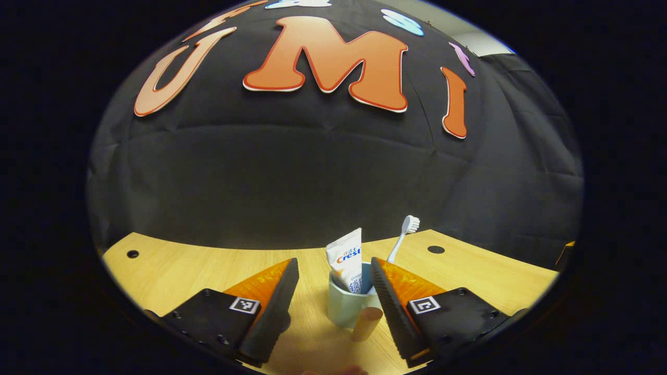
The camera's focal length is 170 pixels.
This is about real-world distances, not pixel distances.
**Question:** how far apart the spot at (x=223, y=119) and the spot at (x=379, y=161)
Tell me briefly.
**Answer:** I'd say 375 mm.

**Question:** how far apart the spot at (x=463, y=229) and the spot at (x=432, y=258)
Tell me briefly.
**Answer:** I'd say 388 mm.

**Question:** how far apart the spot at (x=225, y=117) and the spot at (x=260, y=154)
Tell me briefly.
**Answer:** I'd say 120 mm.

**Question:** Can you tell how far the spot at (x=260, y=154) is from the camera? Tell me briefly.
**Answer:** Approximately 304 mm.

